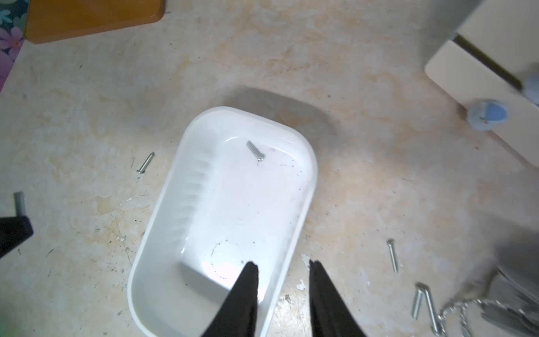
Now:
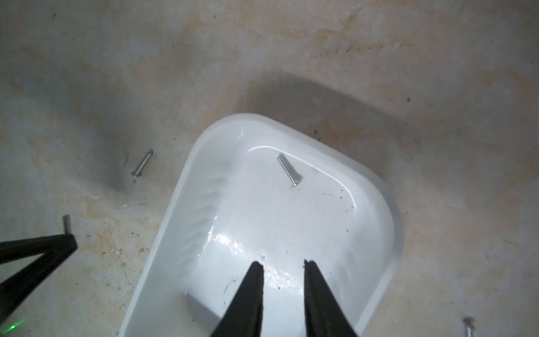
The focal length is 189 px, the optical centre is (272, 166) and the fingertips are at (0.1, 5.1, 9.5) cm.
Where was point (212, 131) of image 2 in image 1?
[197, 120]
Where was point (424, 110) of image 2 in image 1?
[340, 101]
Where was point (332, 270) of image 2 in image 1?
[291, 219]
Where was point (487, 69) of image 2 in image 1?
[372, 73]
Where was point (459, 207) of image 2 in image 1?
[371, 161]
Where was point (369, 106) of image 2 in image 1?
[305, 103]
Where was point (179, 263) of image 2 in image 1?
[173, 235]
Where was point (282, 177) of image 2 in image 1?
[250, 157]
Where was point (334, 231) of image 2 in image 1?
[289, 191]
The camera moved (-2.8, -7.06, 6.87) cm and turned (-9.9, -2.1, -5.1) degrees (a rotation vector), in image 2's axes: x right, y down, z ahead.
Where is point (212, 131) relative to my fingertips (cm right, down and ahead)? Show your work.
Match in image 1: (197, 120)
Lens distortion: small
With the camera's turn undone = (197, 120) rotated by (9.9, 2.1, 5.1) degrees = (207, 78)
Shift in y = 78 - 131 = -53 px
Pixels from centre = 78 - 166 = -88 px
Depth = (focal length · move down - pixels from centre · move ahead) / shift = (189 · (-7.06) - (-88) · 6.87) / (-53) = (-1334.34 - (-604.56)) / (-53) = -729.78 / (-53) = 13.8 cm
Right of the camera = (x - centre x) · depth / focal length = (212 - 272) · 13.8 / 189 = -4.4 cm
Down from the camera = (y - centre y) · depth / focal length = (131 - 166) · 13.8 / 189 = -2.6 cm
From the fingertips = (right, down, depth) - fingertips = (-4.4, -2.6, 13.8) - (0.1, 5.1, 9.5) = (-4.5, -7.7, 4.3) cm
Between the fingers? no
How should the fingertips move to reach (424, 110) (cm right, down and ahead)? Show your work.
Match in image 1: (340, 101)
Lens distortion: small
With the camera's turn undone = (340, 101) rotated by (9.9, 2.1, 5.1) degrees = (361, 68)
Shift in x = 361 - 424 = -63 px
Pixels from centre = 361 - 272 = 89 px
Depth = (focal length · move right - pixels from centre · move ahead) / shift = (189 · (-2.8) - 89 · 6.87) / (-63) = (-529.2 - 611.43) / (-63) = -1140.63 / (-63) = 18.1 cm
Right of the camera ≈ 14.6 cm
Down from the camera ≈ -5.0 cm
From the fingertips = (right, down, depth) - fingertips = (14.6, -5.0, 18.1) - (0.1, 5.1, 9.5) = (14.5, -10.1, 8.6) cm
Between the fingers? no
